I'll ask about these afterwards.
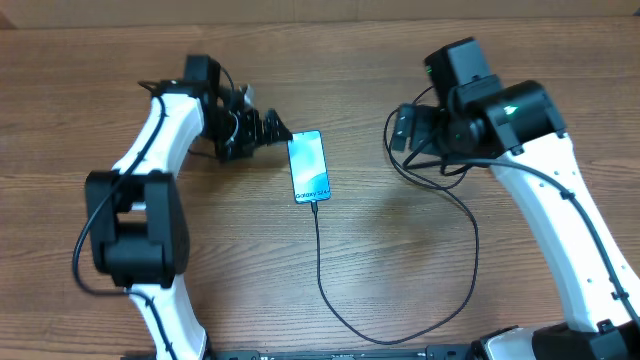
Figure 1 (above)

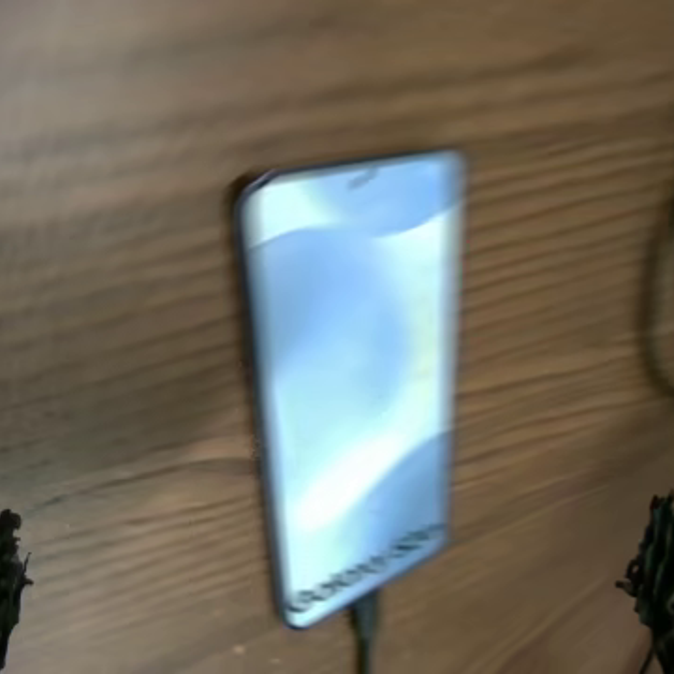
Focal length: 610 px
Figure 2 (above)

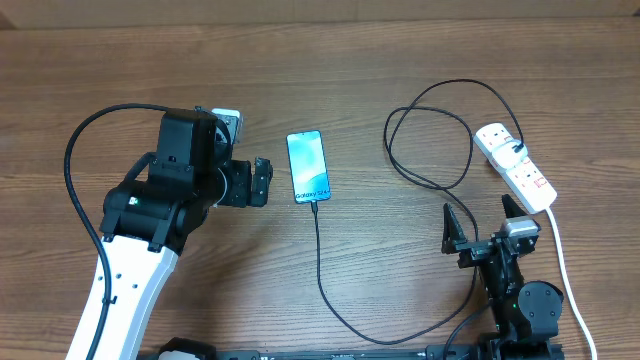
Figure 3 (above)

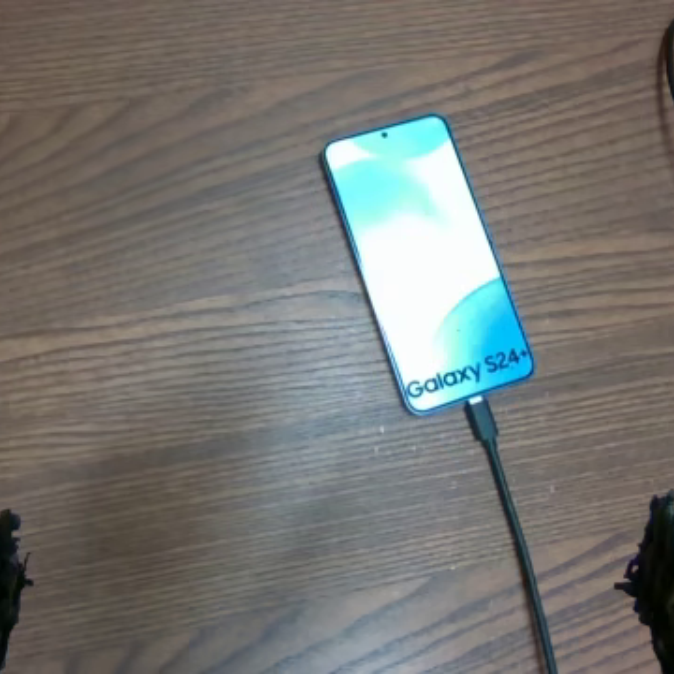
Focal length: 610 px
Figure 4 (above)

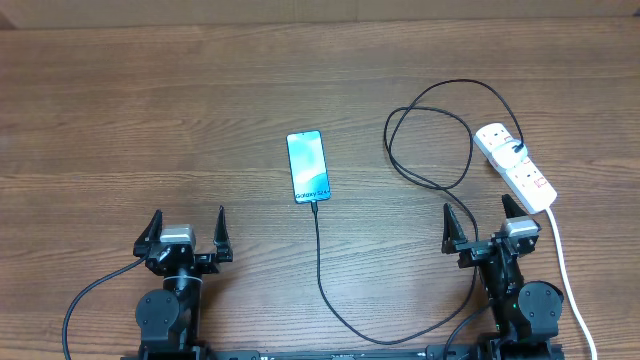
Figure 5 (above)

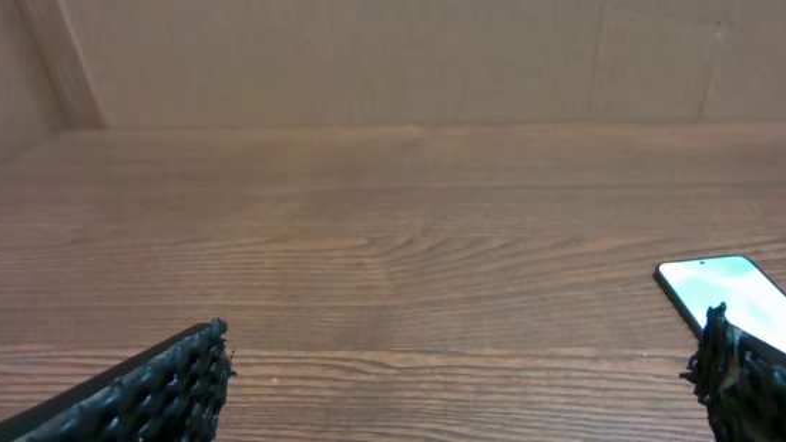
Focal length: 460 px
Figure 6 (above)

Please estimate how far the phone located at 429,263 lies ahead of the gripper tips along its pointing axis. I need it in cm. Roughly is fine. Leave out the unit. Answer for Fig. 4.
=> 24
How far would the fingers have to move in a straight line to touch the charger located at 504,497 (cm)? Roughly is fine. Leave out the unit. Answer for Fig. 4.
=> 25
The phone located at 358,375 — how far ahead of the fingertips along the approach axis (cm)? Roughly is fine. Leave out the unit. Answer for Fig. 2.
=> 10
